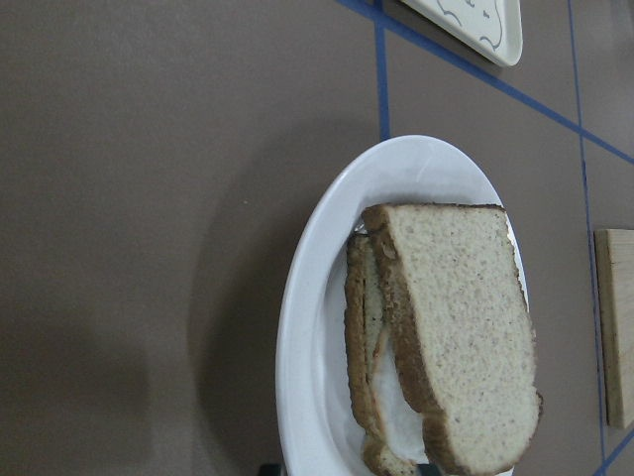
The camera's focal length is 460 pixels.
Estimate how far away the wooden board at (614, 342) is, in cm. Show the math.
True size ≈ 24.0 cm
Endpoints: (614, 229), (614, 425)
Size in the image = 425 − 229 = 196 px
Distance from the camera = focal length × true size / size in the image = 460 × 24.0 / 196 = 56.3 cm
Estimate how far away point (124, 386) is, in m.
0.16
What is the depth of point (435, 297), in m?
0.22
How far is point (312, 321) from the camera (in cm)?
19.6
